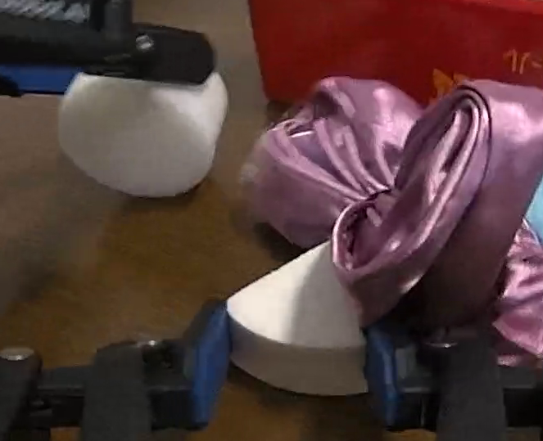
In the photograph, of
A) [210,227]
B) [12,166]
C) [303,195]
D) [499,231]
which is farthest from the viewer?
[12,166]

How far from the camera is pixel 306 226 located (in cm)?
17.5

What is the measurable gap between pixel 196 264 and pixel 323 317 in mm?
82

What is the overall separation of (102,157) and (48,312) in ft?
0.186

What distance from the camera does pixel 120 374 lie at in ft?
0.294

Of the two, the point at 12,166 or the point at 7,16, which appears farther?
the point at 12,166

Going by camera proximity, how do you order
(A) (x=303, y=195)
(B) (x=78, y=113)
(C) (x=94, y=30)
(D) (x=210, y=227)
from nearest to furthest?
(C) (x=94, y=30) → (A) (x=303, y=195) → (B) (x=78, y=113) → (D) (x=210, y=227)

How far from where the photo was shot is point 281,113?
0.277m

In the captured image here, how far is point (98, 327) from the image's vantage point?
0.187 meters

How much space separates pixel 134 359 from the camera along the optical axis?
96mm

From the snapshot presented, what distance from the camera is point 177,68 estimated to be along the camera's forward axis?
0.169m

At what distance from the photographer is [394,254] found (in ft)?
0.361

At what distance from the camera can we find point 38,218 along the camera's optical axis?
0.237 metres

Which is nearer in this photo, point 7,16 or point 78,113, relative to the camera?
point 7,16

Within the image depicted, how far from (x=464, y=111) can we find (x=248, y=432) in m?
0.098

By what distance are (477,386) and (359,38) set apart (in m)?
0.179

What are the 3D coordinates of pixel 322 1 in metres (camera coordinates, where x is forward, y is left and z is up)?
(0.229, -0.020, 0.086)

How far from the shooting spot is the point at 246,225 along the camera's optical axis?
0.716 feet

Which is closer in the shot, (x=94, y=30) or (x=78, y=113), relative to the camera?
(x=94, y=30)

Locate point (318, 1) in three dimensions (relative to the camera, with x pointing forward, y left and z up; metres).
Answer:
(0.229, -0.018, 0.086)

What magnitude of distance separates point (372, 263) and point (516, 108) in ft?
0.131

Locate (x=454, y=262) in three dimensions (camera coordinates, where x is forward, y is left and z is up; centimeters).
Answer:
(10.9, -3.4, -0.8)

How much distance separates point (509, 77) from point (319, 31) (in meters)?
0.079
